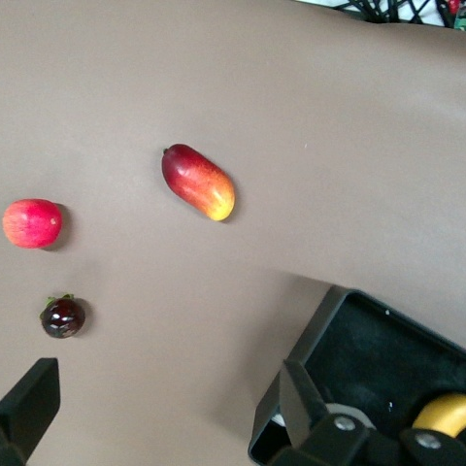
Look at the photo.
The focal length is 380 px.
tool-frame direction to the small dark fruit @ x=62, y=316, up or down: down
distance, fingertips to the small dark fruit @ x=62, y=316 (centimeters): 41.4
